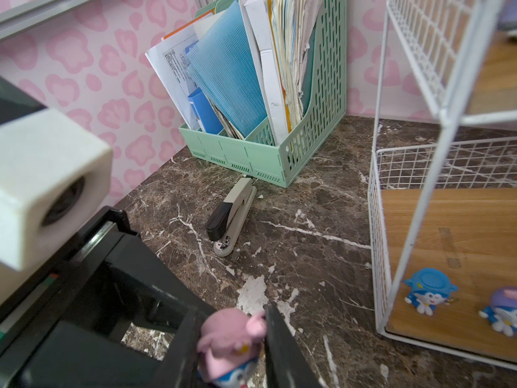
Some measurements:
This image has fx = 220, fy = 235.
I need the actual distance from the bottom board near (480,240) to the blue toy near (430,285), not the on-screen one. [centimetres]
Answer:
around 11.3 centimetres
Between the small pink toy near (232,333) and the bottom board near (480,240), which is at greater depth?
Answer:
the bottom board
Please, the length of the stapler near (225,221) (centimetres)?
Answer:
around 14.0 centimetres
